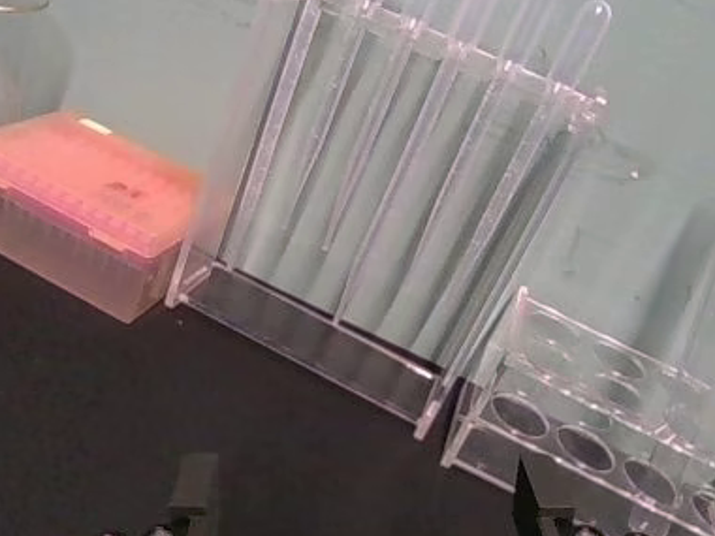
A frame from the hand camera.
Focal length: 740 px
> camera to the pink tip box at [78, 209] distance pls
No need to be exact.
About 35 centimeters.
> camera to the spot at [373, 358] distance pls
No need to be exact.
About 42 centimeters.
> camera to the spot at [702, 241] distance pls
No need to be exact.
About 38 centimeters.
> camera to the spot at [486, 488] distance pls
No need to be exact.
About 37 centimeters.
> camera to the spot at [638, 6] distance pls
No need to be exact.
About 34 centimeters.
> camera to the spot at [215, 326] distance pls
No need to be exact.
About 39 centimeters.
